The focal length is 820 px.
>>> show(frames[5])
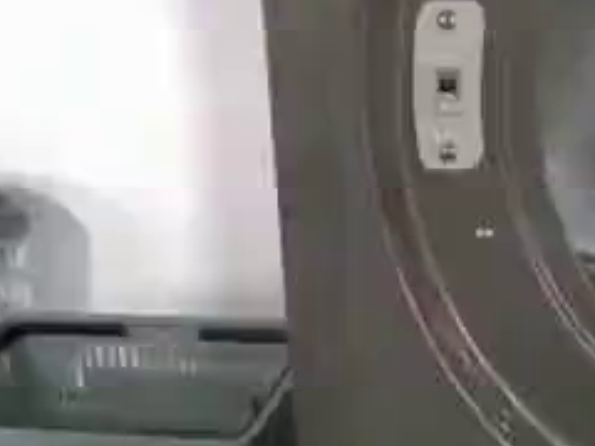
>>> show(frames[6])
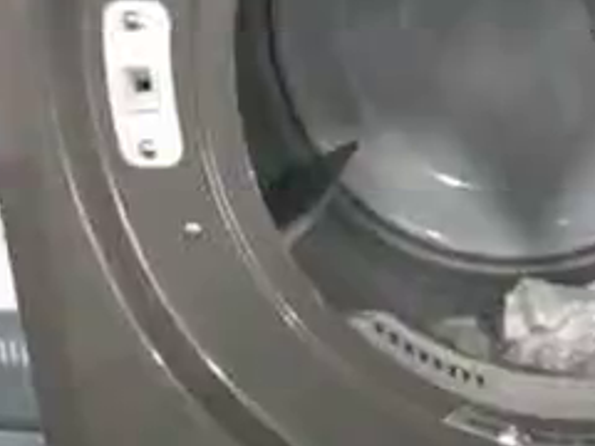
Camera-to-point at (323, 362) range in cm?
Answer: 4.5
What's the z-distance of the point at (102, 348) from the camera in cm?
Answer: 4.6
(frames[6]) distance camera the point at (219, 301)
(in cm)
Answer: 4.5
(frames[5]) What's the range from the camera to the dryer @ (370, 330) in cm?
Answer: 4.1
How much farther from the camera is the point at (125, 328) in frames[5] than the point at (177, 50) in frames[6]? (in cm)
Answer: 6.5
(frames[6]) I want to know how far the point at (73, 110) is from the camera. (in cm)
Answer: 4.2
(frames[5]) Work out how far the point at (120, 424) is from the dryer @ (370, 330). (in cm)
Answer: 7.2
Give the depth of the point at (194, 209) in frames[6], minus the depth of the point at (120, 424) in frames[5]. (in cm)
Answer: -6.2
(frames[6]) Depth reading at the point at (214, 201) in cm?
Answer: 4.3
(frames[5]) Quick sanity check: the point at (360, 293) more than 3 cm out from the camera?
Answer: yes
